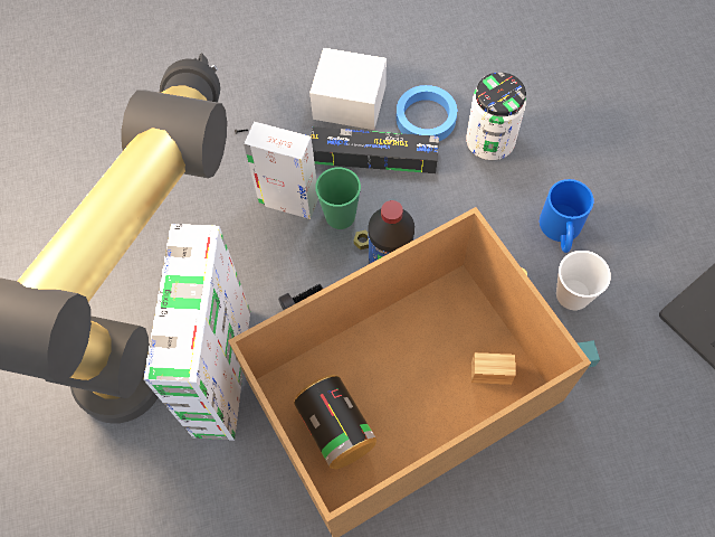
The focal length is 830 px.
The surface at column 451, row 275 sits 1.28 m from the camera.
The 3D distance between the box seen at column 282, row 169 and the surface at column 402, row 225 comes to 0.20 m.
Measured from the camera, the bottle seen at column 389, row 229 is 1.16 m away.
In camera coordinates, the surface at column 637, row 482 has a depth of 1.15 m.
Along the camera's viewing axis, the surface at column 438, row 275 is 1.27 m out.
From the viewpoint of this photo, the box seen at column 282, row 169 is 1.21 m away.
